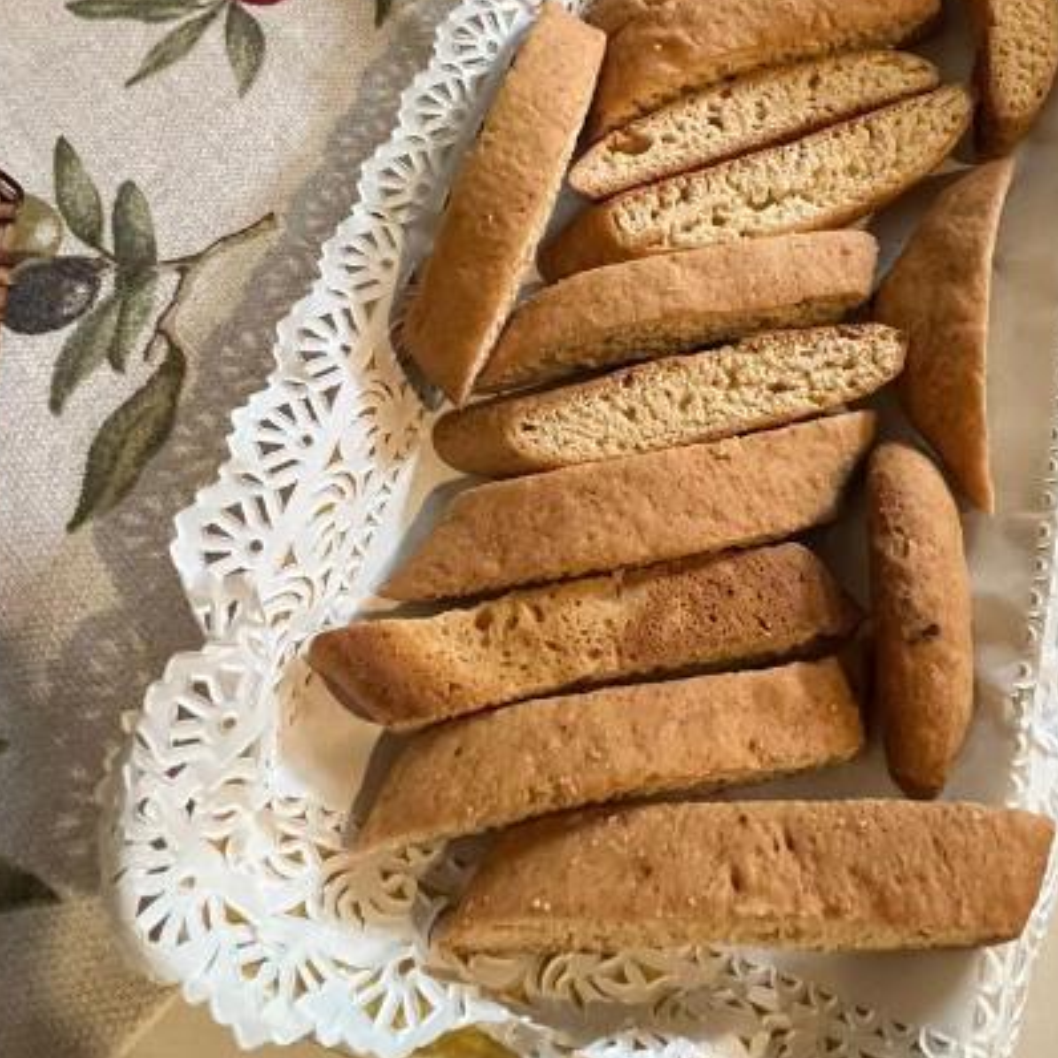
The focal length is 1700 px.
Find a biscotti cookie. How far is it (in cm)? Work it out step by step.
Position in the image: (758, 878)
Opposite edges: (455, 905), (1046, 862)
Apparent size = √((1046 - 455)² + (905 - 862)²) = 593 px
Actual size ≈ 11.3 cm
Depth = focal length × actual size / apparent size = 1700 × 11.3 / 593 = 32.4 cm
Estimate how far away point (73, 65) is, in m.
0.47
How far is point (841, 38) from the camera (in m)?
0.45
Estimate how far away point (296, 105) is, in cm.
46.6
